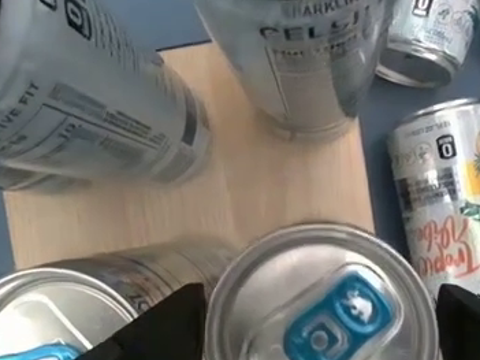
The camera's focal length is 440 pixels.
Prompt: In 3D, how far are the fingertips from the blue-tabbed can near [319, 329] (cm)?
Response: approx. 1.4 centimeters

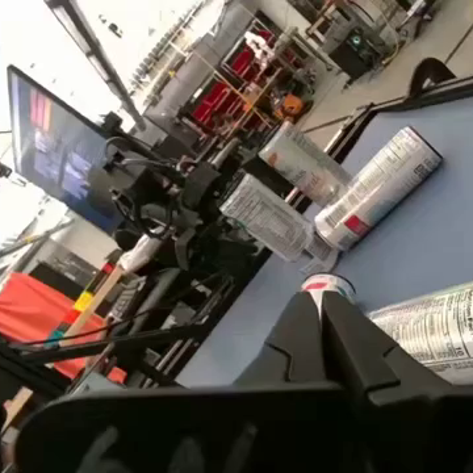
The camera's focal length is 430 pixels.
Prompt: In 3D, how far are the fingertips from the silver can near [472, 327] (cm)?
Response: approx. 13.5 centimeters

